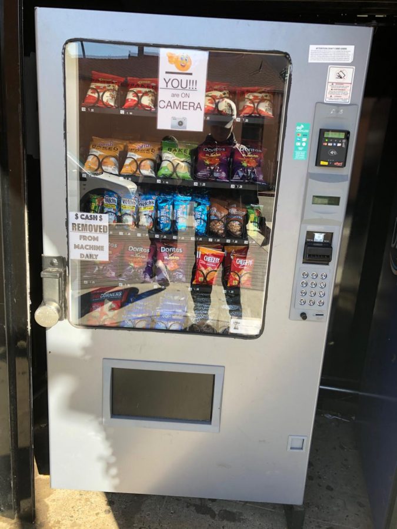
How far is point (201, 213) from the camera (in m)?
1.770
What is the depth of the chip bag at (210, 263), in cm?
181.4
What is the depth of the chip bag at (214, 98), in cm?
156.2
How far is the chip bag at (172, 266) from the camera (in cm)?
185.4
